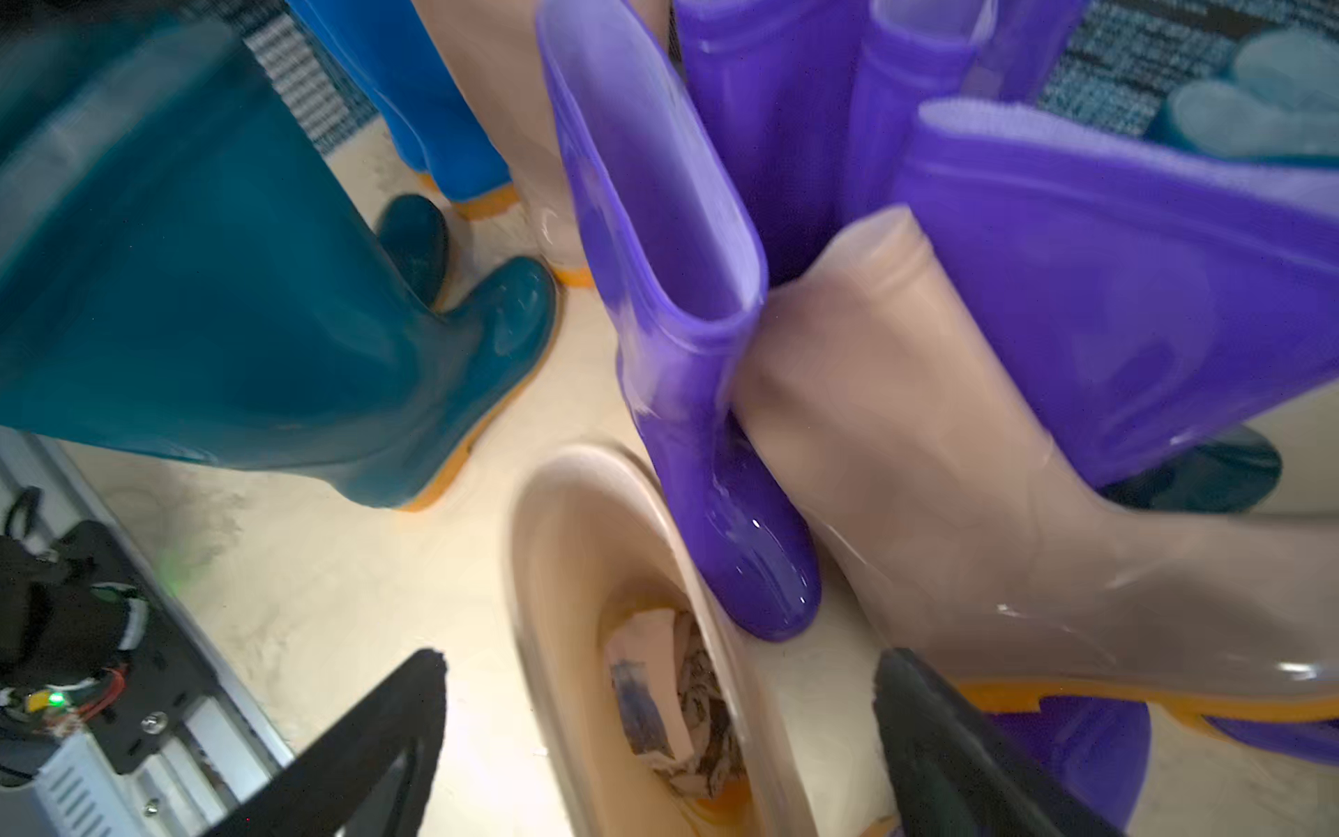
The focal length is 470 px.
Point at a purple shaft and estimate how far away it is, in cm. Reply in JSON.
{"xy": [1141, 268], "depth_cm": 16.4}
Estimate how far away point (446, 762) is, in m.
0.329
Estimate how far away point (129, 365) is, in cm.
18.6
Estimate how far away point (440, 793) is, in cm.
32.3
